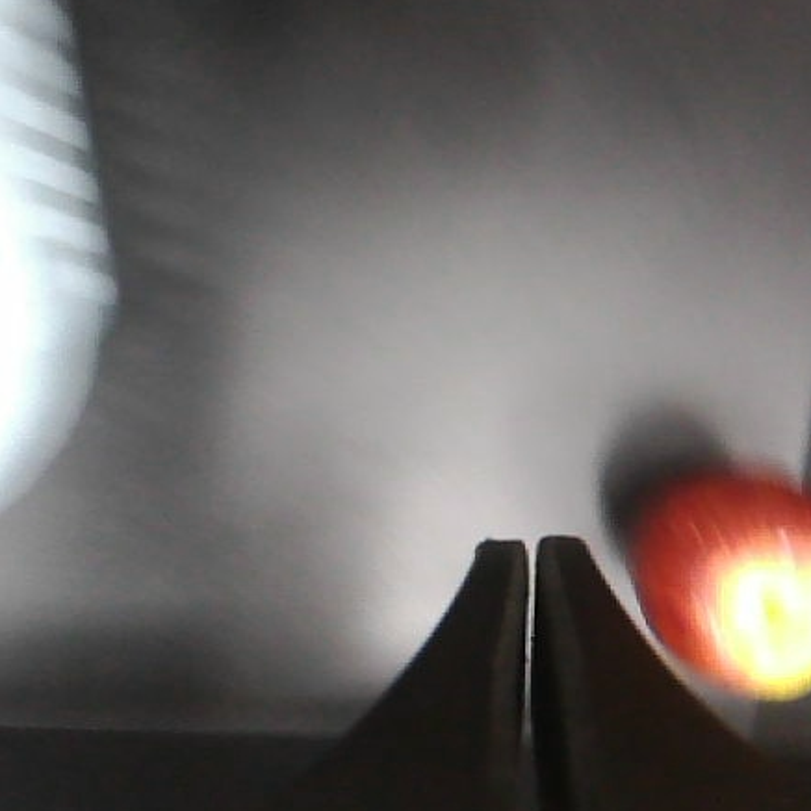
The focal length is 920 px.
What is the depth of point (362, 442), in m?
0.333
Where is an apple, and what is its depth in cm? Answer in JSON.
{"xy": [746, 565], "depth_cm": 29.9}
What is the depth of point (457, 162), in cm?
32.5
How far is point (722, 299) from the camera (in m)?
0.349
